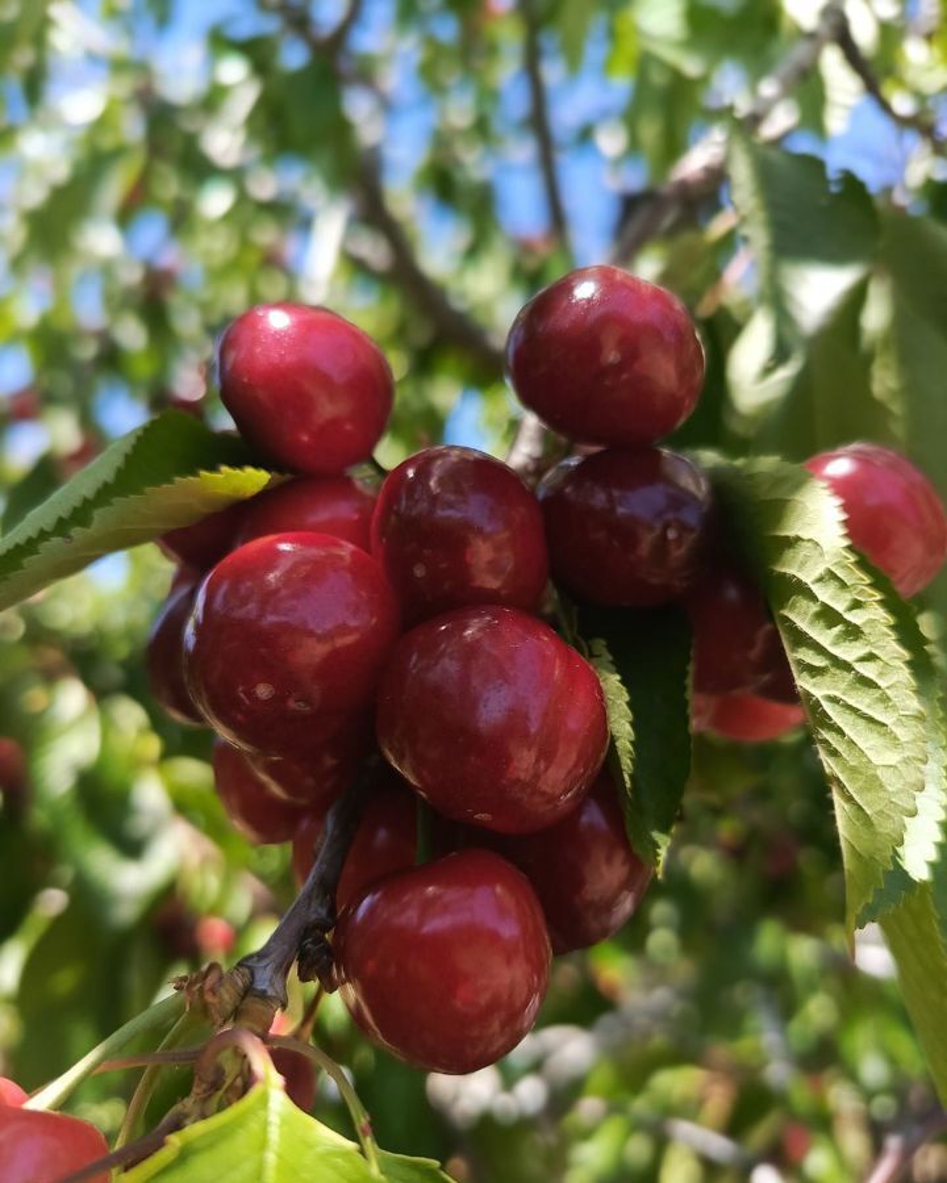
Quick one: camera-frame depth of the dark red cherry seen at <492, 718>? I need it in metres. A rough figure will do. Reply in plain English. The camera sees the dark red cherry seen at <492, 718> at a depth of 0.18 m.
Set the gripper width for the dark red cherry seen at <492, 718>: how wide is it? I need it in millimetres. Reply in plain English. The true width of the dark red cherry seen at <492, 718> is 25 mm.
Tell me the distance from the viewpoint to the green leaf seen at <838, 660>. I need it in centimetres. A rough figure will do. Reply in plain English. The green leaf seen at <838, 660> is at a depth of 20 cm.
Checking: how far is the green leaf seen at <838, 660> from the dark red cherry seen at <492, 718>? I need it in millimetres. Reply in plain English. A string stretched from the green leaf seen at <838, 660> to the dark red cherry seen at <492, 718> would measure 40 mm.
